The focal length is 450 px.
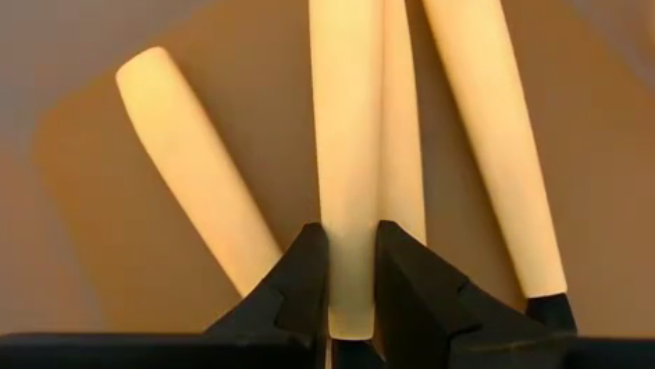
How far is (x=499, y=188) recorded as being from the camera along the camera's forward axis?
0.12 metres

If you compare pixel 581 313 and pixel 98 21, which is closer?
pixel 581 313

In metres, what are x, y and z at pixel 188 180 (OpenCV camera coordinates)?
(-0.037, -0.001, 0.118)

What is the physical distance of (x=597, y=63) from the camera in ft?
0.42

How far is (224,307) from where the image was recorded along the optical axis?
127 millimetres

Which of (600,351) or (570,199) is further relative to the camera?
(570,199)

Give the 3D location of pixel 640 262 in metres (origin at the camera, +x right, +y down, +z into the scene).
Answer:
(0.079, 0.020, 0.118)

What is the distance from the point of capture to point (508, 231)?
0.12 meters

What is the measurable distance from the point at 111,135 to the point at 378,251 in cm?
9.5

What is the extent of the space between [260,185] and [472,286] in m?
0.07

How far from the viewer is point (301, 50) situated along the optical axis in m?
0.14

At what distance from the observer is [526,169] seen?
0.12 metres

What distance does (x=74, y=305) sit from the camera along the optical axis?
0.13 m

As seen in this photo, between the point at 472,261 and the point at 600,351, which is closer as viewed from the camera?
the point at 600,351

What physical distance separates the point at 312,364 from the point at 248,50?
0.10 meters

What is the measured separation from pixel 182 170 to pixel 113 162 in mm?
35

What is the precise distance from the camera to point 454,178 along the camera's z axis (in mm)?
125

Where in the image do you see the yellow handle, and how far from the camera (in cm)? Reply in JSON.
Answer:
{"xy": [342, 273], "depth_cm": 9.6}

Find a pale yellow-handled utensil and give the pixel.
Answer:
[342, 74]
